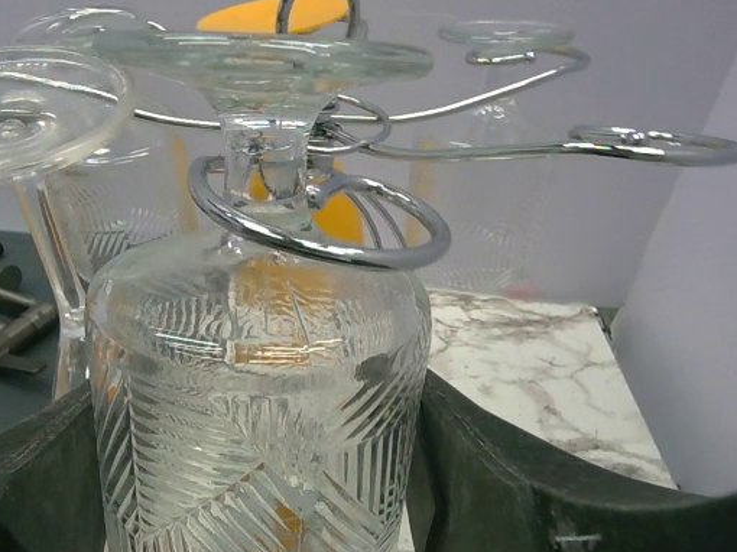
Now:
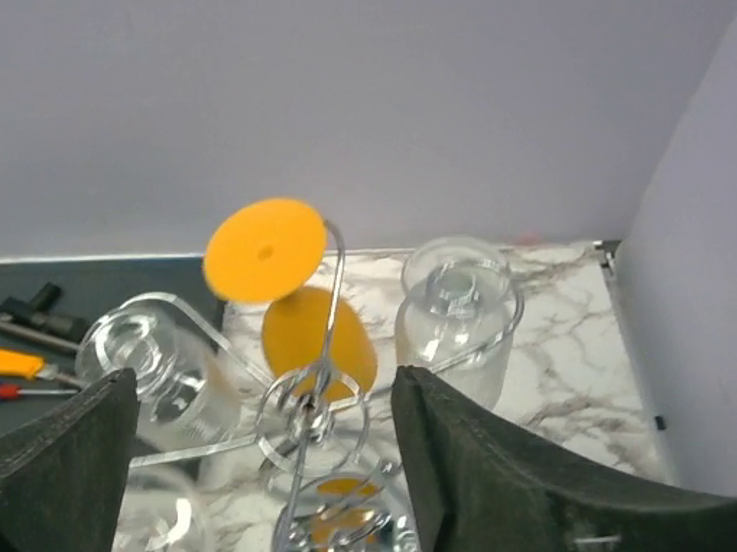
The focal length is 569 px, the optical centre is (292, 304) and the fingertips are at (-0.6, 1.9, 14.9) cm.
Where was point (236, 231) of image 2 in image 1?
[229, 15]
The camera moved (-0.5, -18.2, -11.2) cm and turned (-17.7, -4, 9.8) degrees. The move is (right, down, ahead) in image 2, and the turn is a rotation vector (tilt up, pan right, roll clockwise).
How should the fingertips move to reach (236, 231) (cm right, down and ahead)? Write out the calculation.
Same point in image 1: (229, 15)
Lens distortion: small
Corrected for the turn = (229, 15) rotated by (17.7, 4, -9.8) degrees = (182, -235)
Parallax in y = -235 - 231 = -466 px
Pixels from centre = -235 - 304 = -539 px
Depth = (focal length * move down - pixels from centre * move ahead) / parallax = (569 * (-18.2) - (-539) * (-11.2)) / (-466) = (-10355.8 - 6036.8) / (-466) = -16392.6 / (-466) = 35.2 cm
Right of the camera = (x - centre x) * depth / focal length = (236 - 292) * 35.2 / 569 = -3.5 cm
Down from the camera = (y - centre y) * depth / focal length = (231 - 304) * 35.2 / 569 = -4.5 cm
From the fingertips = (right, down, depth) - fingertips = (-3.5, -4.5, 35.2) - (-0.6, 1.9, 14.9) = (-2.9, -6.4, 20.3) cm
Would the fingertips close on that exact spot? no
